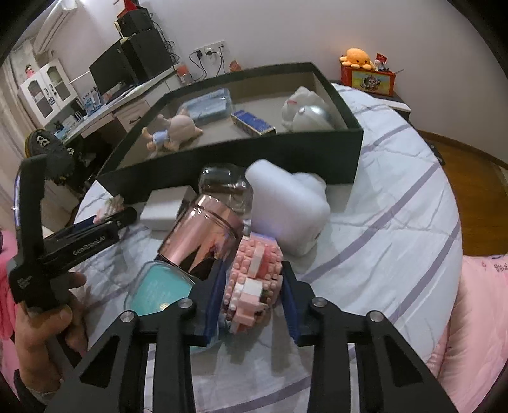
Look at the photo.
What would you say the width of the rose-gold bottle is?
Roughly 4.2 cm.
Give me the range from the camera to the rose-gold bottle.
Roughly 11.9 cm.
